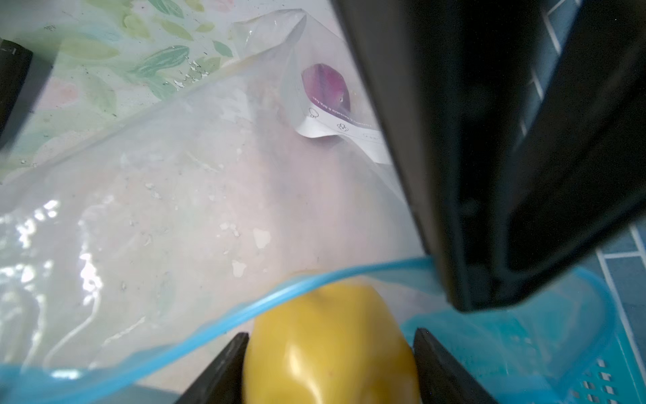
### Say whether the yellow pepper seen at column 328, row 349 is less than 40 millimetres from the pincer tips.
yes

